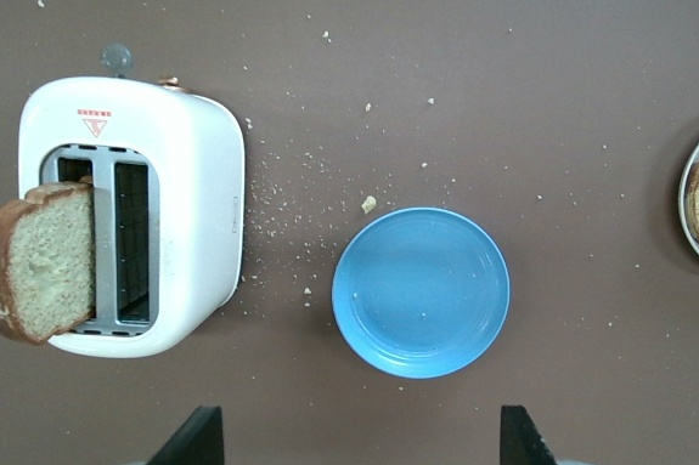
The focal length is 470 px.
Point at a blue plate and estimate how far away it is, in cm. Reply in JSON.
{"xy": [422, 284], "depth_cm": 54.0}
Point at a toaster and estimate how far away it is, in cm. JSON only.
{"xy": [161, 151], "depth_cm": 35.1}
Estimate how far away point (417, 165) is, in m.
0.522
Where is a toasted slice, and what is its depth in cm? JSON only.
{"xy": [46, 230], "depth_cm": 32.1}
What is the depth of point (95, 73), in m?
0.487
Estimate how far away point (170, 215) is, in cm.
36.0
